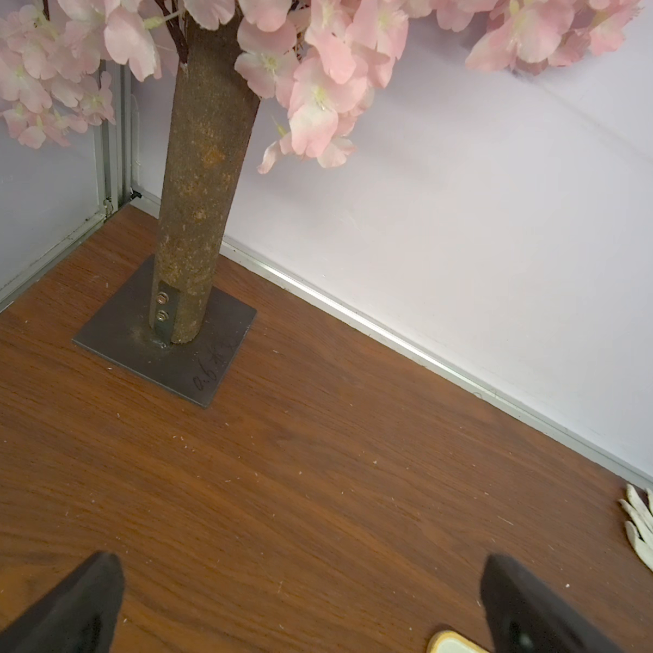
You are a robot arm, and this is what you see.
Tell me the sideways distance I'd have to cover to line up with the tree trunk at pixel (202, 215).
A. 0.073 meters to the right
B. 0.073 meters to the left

B. 0.073 meters to the left

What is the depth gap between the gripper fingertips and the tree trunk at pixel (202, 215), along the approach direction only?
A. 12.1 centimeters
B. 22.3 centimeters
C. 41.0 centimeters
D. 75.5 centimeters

B. 22.3 centimeters

